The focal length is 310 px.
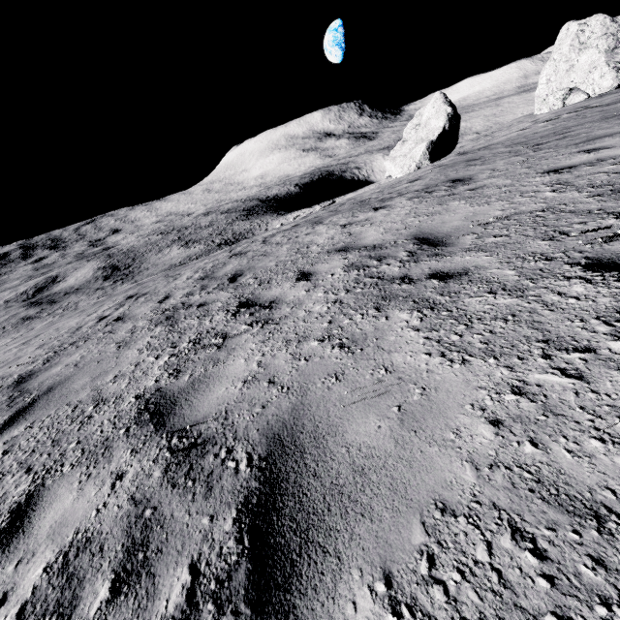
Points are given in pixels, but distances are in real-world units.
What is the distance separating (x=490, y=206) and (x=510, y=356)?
12.7 feet

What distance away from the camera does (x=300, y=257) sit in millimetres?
6414

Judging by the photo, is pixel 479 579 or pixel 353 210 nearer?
pixel 479 579

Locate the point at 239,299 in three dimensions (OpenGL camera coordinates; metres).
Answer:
(-1.16, 0.17, -5.11)

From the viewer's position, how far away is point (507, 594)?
102 cm

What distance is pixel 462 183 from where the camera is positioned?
23.2 ft

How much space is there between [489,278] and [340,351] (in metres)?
1.60

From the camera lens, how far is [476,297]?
8.91 feet

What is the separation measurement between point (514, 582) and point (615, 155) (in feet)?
22.0

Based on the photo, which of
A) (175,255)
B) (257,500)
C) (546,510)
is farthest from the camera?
(175,255)

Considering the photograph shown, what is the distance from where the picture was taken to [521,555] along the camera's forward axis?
109 cm

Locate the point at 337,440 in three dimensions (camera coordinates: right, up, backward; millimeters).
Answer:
(162, -763, -1816)

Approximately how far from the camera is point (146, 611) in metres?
1.33

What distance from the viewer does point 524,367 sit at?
6.06 ft

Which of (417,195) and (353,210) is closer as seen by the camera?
(417,195)

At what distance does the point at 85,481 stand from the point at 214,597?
5.04ft

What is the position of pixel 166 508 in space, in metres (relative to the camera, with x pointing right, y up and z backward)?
(-0.83, -1.14, -1.78)

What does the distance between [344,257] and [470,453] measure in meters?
4.10

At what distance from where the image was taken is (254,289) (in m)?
5.40

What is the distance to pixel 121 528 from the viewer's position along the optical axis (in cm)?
175

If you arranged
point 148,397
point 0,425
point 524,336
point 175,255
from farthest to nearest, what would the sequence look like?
point 175,255 > point 0,425 > point 148,397 > point 524,336

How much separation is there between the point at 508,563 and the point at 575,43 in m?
35.5

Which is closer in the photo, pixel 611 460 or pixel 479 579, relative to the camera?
pixel 479 579
